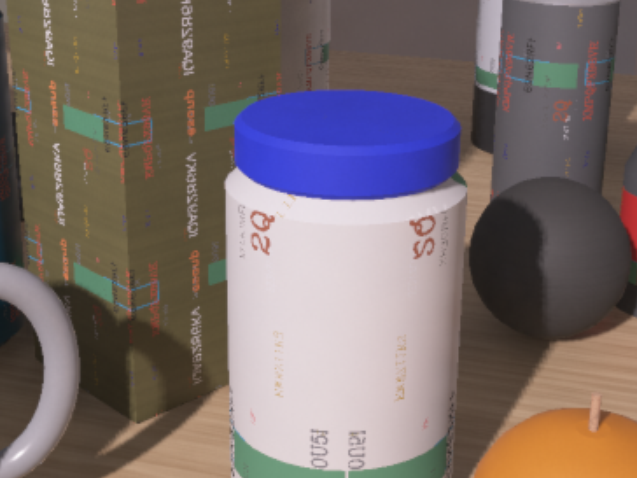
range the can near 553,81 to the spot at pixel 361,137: 8.5 inches
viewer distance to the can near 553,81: 19.0 inches
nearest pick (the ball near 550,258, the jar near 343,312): The jar
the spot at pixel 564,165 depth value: 19.6 inches
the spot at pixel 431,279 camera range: 12.0 inches
